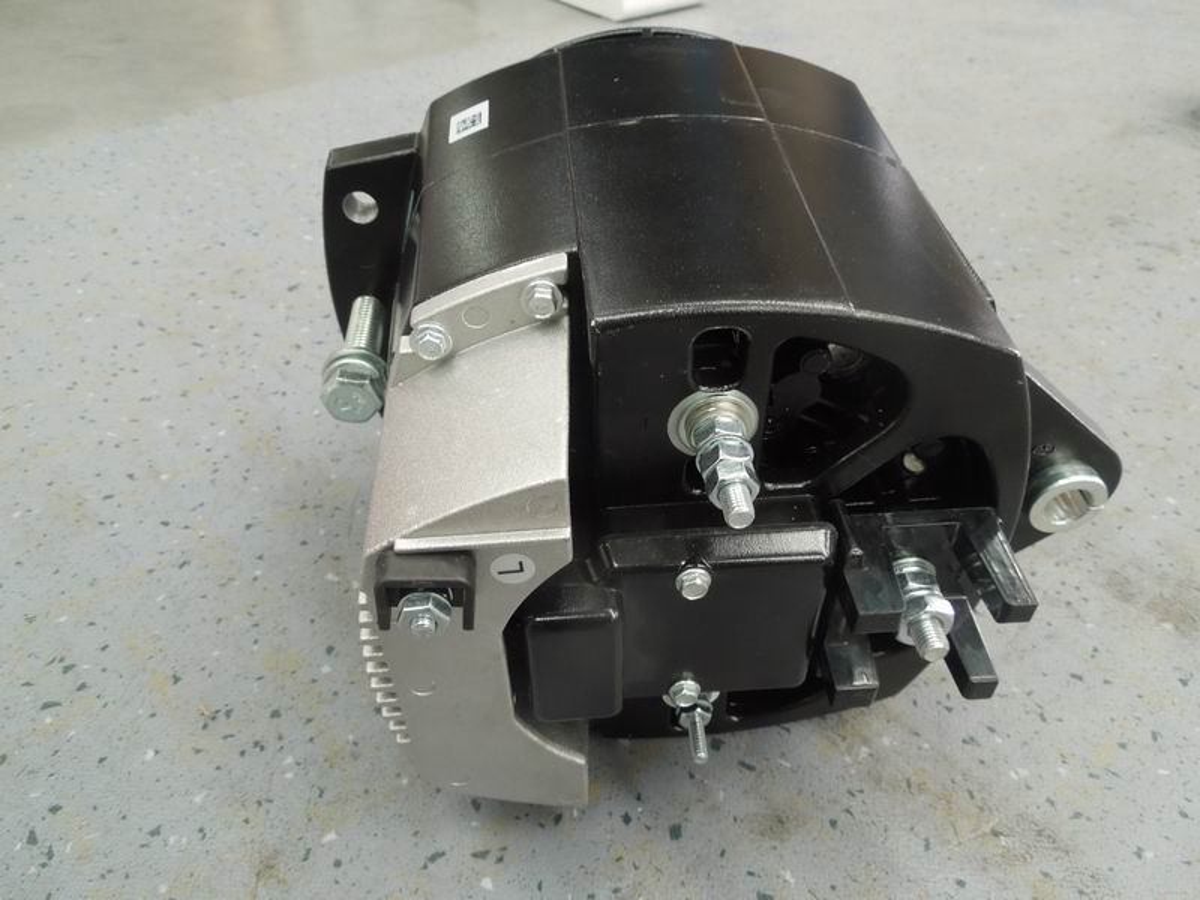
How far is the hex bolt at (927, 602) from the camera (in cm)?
25.4
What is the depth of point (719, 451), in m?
0.222
